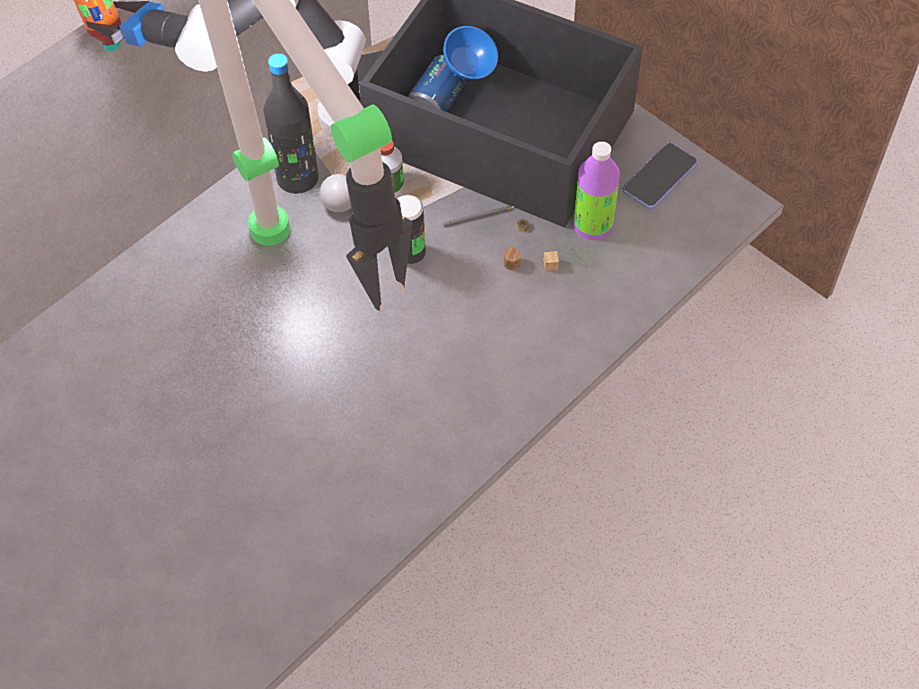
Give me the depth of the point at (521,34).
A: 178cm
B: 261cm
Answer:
B
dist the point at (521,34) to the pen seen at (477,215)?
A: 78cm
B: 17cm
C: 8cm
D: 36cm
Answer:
D
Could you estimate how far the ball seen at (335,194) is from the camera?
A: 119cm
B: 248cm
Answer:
B
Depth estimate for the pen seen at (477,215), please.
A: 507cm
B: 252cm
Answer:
B
